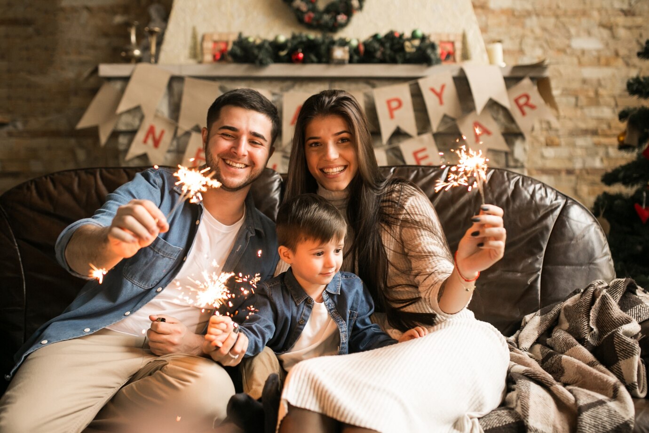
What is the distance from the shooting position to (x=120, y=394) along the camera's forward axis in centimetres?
144

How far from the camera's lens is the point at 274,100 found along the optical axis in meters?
3.37

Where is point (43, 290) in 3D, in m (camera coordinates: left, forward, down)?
(1.06, 1.92, 0.28)

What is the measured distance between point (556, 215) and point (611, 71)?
236 centimetres

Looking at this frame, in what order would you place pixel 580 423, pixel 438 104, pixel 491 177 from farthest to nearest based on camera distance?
pixel 438 104 → pixel 491 177 → pixel 580 423

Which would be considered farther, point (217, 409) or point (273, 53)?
point (273, 53)

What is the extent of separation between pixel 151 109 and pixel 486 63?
7.37 ft

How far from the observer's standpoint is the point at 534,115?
3330 mm

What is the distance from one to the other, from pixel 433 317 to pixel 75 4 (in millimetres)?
3634

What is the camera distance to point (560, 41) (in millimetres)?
3785

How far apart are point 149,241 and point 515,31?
139 inches

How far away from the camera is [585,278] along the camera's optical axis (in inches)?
77.4

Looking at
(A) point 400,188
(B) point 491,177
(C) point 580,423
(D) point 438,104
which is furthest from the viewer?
(D) point 438,104

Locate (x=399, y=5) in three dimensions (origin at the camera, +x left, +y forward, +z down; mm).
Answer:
(-511, 3482, -1433)

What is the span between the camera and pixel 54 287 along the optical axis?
1.92m

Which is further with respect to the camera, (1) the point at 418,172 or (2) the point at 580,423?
(1) the point at 418,172

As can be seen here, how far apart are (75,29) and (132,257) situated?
2.94 m

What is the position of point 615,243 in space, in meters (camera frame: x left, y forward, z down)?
(-1.52, 2.66, 0.14)

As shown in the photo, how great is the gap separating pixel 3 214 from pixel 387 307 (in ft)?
4.97

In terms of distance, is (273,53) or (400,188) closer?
(400,188)

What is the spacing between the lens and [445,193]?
6.93ft

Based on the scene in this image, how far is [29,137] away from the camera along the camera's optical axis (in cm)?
384

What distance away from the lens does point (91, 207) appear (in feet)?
6.59
